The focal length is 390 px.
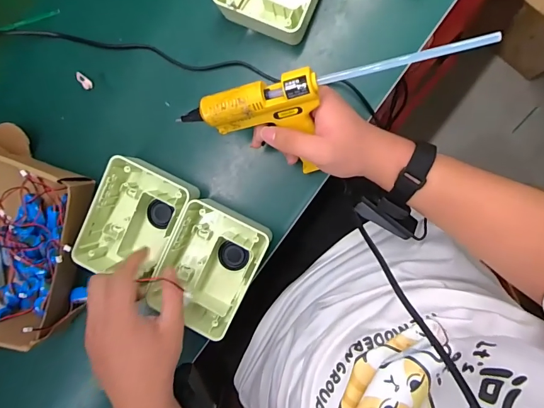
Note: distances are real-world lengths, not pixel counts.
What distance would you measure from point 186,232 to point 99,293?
0.114 metres

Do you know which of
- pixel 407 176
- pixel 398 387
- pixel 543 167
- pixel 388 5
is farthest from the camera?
pixel 543 167

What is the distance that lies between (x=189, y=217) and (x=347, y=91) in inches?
9.25

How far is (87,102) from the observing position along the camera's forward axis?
19.47 inches

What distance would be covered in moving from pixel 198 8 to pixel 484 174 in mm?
378

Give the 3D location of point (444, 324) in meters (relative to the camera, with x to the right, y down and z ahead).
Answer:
(0.181, 0.126, 0.407)

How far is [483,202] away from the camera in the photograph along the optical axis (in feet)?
1.303

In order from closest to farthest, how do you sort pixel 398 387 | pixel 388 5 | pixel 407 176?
pixel 398 387 → pixel 407 176 → pixel 388 5

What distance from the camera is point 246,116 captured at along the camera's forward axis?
0.376 metres

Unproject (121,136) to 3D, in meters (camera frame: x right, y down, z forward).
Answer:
(-0.191, -0.085, 0.493)

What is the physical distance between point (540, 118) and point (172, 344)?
1143 millimetres

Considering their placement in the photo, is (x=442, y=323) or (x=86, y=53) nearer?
(x=442, y=323)

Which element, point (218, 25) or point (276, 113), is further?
point (218, 25)

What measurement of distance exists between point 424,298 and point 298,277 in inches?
7.12

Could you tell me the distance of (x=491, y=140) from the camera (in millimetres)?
1109

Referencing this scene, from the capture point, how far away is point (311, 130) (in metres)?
0.393

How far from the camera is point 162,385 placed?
0.400 meters

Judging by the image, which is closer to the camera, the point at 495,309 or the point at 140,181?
the point at 495,309

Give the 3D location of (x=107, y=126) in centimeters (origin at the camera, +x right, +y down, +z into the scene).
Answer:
(-20.9, -9.8, 49.5)

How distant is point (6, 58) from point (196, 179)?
0.303 metres

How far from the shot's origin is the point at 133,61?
490 millimetres

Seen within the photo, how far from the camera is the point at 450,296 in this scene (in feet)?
1.462

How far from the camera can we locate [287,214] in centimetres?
47.9
